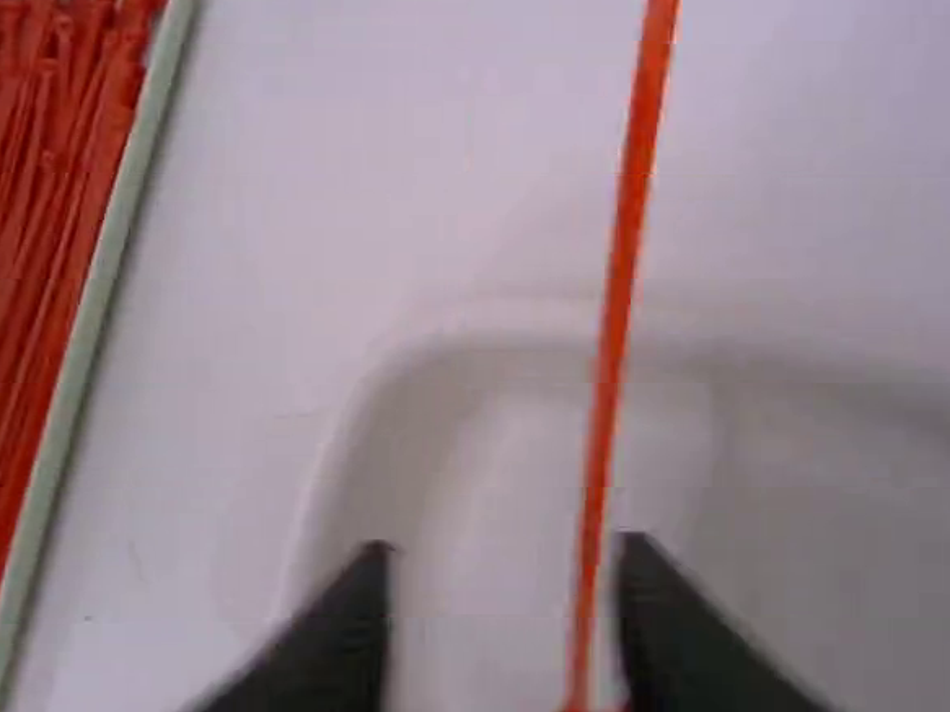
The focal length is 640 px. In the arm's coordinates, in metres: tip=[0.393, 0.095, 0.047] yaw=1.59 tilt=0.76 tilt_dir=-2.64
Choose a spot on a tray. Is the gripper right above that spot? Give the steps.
Tray: pixel (101, 250)
Spot straight below the gripper: (632, 526)
Error right in the image ~ -0.208 m
Error up in the image ~ 0.105 m
Image right, in the arm's axes = (cos(yaw), sin(yaw)) = (cos(1.59), sin(1.59)) = (-0.019, 1.000)
Image up, in the arm's axes = (-sin(yaw), cos(yaw)) = (-1.000, -0.019)
Move = error right * image right + error up * image up = -0.208 * (-0.019, 1.000) + 0.105 * (-1.000, -0.019) = (-0.101, -0.210) m
New position = tip + move = (0.393, 0.095) + (-0.101, -0.210) = (0.292, -0.115) m
Distance to move = sqrt((-0.101)**2 + (-0.210)**2) = 0.233 m
Lined up (within 0.02 m)? 0.233 >= 0.02, so no
